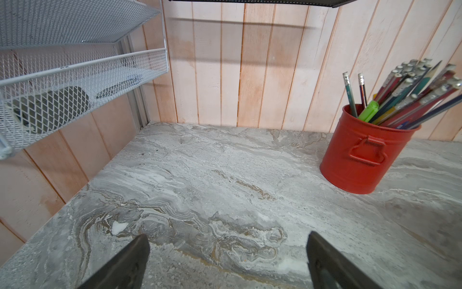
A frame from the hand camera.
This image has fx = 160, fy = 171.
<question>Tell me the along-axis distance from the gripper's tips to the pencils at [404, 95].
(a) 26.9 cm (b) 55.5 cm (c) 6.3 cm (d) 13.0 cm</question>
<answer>(d)</answer>
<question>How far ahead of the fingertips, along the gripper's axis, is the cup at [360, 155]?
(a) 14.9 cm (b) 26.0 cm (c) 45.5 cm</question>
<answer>(a)</answer>
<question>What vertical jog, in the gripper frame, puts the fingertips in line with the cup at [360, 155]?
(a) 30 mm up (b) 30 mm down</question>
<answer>(b)</answer>
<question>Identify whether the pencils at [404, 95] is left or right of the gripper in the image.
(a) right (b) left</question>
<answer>(a)</answer>
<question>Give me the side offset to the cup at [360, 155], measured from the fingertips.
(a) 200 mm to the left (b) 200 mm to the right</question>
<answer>(b)</answer>
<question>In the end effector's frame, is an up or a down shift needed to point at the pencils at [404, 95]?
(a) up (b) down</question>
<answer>(a)</answer>
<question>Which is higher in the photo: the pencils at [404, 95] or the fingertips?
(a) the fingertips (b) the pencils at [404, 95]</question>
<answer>(b)</answer>
